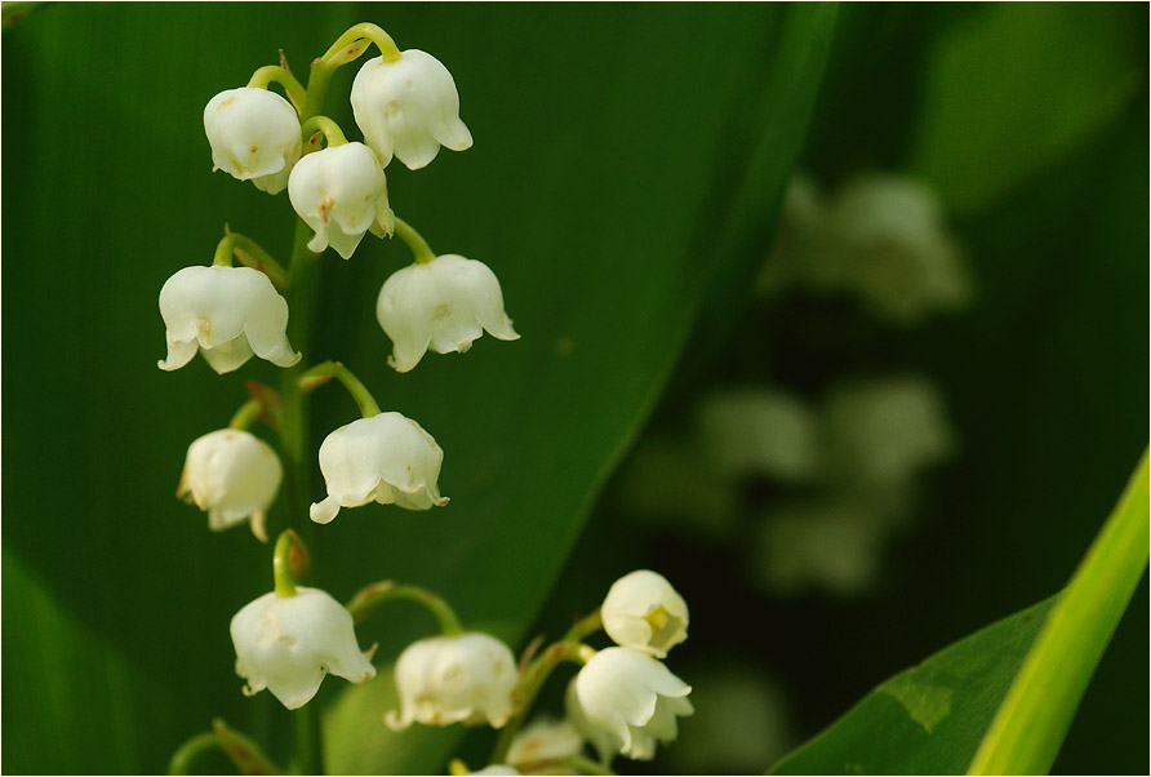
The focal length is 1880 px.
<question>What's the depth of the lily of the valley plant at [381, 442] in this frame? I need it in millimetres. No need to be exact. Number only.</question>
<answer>104</answer>
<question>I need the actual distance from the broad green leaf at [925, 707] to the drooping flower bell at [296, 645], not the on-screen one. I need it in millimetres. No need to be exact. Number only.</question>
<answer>37</answer>
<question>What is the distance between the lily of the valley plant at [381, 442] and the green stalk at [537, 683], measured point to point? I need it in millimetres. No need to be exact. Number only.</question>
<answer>22</answer>
